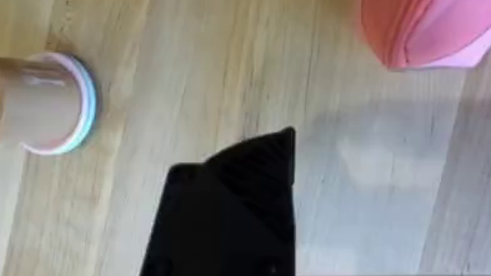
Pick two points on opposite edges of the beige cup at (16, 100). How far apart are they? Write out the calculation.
Actual span ≈ 5.5 cm
Endpoints: (12, 141), (20, 60)
Span in the image = √((20 − 12)² + (141 − 60)²) = 81 px
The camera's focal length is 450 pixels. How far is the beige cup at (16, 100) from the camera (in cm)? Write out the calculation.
Depth = focal length × actual span / span in the image = 450 × 5.5 / 81 = 30.6 cm
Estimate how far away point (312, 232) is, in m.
0.292
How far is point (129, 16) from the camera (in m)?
0.343
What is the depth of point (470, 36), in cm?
22.3
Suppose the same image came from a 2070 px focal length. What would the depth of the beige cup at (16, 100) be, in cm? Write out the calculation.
Depth = focal length × actual span / span in the image = 2070 × 5.5 / 81 = 140.6 cm
